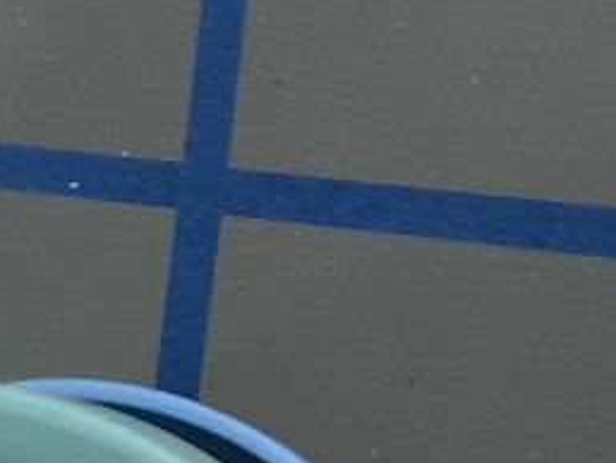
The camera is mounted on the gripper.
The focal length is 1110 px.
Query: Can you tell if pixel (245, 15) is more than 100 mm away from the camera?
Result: Yes
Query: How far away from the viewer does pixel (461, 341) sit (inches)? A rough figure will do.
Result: About 9 in from the camera.
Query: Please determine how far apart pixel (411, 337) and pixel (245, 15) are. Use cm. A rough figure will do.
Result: I'd say 8 cm.
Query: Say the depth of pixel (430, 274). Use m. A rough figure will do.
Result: Looks like 0.22 m.
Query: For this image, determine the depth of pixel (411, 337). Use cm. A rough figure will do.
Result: I'd estimate 22 cm.
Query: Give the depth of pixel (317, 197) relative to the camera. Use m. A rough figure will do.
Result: About 0.23 m from the camera.
